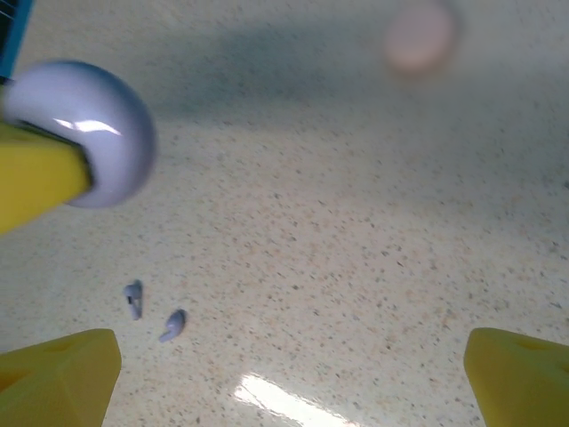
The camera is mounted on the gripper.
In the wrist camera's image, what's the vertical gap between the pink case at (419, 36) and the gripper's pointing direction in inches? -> up 3.1 inches
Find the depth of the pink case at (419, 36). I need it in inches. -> approx. 9.1 inches
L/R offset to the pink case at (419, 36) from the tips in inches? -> right 3.5 inches
